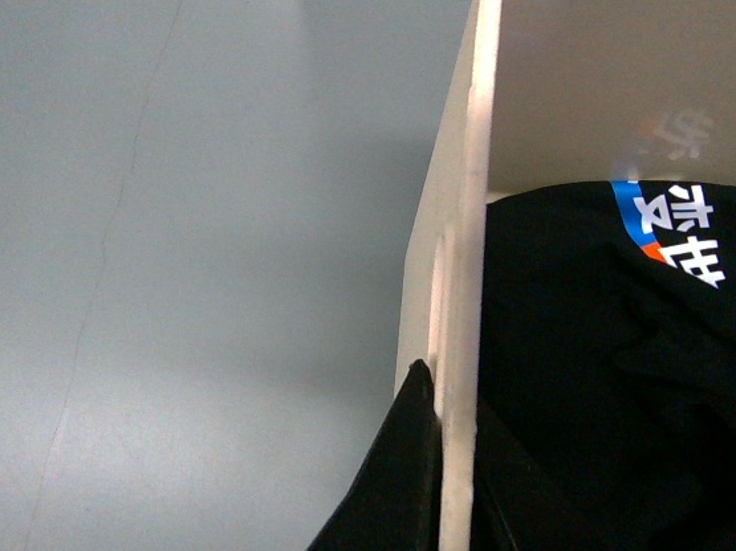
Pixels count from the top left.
**Question:** need distance the spot at pixel x=724, y=262 to the spot at pixel x=352, y=163
Measure in millimeters.
**Answer:** 266 mm

**Question:** need distance the spot at pixel x=387, y=453 to the spot at pixel x=5, y=253
Measure in millimeters.
**Answer:** 437 mm

**Question:** need distance the spot at pixel x=133, y=478 to the spot at pixel x=264, y=131
Measure in millimeters.
**Answer:** 278 mm

**Question:** So how far away from us is the spot at pixel x=5, y=253 in this picture? Measure in millimeters.
**Answer:** 405 mm

**Question:** I need to know if the spot at pixel x=264, y=131 is closer than 310 mm to the camera.
**Answer:** No

